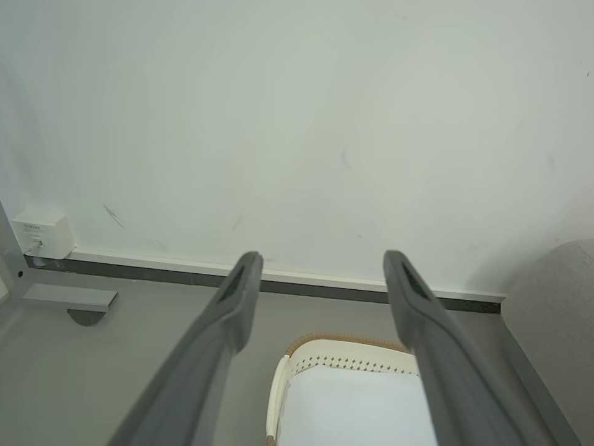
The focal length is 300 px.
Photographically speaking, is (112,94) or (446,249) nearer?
(112,94)

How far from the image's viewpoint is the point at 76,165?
62.8cm

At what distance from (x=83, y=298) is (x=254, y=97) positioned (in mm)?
509

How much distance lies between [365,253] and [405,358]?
275mm

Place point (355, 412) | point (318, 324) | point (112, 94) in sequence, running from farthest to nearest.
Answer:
1. point (318, 324)
2. point (112, 94)
3. point (355, 412)

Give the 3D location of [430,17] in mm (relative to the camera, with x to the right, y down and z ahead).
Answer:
(217, -335, 484)

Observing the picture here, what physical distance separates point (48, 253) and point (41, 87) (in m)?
0.346

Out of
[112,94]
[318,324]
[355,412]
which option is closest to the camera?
[355,412]

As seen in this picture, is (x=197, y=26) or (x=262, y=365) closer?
(x=197, y=26)

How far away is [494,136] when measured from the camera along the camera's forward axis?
575 millimetres

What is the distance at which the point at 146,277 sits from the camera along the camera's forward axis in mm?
759

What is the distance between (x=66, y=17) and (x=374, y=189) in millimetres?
613

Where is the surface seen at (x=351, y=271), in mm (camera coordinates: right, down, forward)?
(138, 122, 754)

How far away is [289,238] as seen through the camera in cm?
70.8

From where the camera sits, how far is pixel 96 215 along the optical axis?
2.248 feet

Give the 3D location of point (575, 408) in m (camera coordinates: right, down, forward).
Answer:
(0.463, 0.308, 0.441)

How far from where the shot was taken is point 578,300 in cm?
48.1

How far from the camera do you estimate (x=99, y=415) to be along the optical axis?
0.495 metres

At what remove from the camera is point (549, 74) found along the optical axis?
515mm

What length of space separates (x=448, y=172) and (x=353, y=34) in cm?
32.3

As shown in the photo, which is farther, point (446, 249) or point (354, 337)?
point (446, 249)

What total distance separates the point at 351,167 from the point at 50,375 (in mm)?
681

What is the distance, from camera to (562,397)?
46.8 cm
